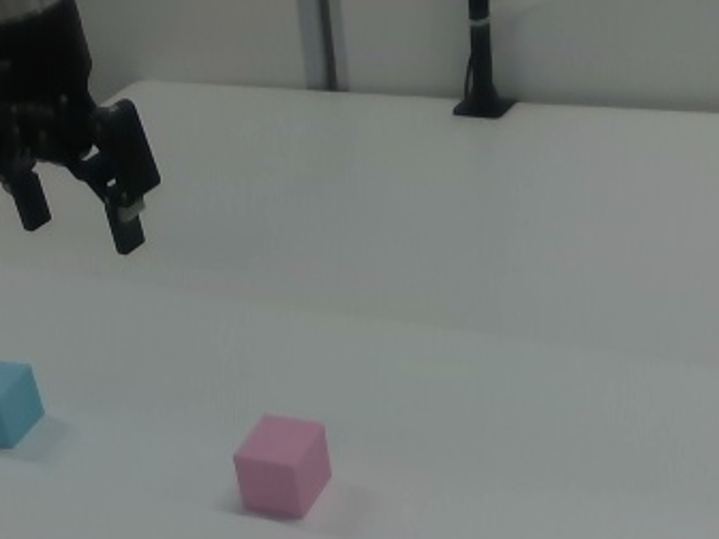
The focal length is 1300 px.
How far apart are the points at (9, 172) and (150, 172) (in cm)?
11.7
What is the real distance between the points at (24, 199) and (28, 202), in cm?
0.4
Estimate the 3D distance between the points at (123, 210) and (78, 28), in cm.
11.6
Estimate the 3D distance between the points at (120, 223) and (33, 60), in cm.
12.0
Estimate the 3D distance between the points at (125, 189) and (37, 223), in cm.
12.4
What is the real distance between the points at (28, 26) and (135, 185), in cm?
11.5
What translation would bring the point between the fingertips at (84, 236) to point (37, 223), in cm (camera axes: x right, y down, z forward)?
-3.7, -1.1, 2.2
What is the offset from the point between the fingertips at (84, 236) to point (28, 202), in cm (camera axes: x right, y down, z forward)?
-4.0, -2.5, 1.1
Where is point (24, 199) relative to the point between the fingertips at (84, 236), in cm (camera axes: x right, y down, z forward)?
-4.3, -2.6, 0.7
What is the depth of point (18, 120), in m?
0.838
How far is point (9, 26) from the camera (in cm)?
79.5
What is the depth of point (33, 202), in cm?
90.7
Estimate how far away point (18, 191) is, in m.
0.894
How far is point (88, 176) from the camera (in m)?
0.828
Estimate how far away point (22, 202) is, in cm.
90.0
